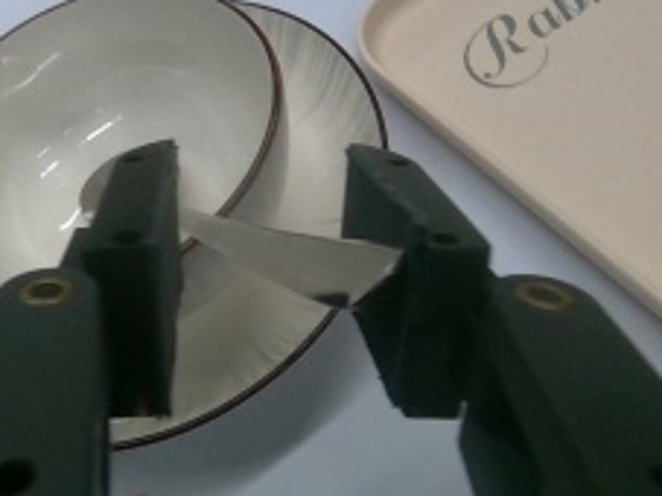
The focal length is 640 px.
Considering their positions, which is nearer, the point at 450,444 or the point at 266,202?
the point at 266,202

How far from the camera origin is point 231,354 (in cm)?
19.3

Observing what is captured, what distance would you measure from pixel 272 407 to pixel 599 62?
16.6cm

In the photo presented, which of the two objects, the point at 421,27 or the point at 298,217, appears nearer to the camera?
the point at 298,217

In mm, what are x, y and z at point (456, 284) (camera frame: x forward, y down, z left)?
(84, 4, -15)

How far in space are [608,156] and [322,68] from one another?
3.88 inches

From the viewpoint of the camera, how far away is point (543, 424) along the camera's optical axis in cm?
6.6

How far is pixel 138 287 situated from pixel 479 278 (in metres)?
0.043

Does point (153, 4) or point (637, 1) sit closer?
point (153, 4)

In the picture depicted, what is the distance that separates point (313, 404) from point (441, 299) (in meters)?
0.120

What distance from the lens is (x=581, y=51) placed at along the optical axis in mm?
244

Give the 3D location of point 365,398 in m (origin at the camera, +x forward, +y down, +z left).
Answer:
(0.195, 0.044, -0.009)

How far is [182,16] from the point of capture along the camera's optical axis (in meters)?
0.193

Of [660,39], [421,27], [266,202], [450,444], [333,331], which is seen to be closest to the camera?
[266,202]

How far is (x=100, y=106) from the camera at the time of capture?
20.9 cm

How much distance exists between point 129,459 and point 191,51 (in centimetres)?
13.1

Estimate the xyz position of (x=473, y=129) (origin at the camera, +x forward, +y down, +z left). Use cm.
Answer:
(23.4, -4.2, -4.9)

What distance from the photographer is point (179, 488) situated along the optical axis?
0.189m

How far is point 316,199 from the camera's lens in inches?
8.71

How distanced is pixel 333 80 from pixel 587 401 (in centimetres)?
17.8

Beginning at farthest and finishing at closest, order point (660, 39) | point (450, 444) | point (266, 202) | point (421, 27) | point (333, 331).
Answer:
1. point (421, 27)
2. point (660, 39)
3. point (333, 331)
4. point (450, 444)
5. point (266, 202)

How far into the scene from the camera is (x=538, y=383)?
0.068 meters

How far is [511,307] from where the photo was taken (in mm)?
79
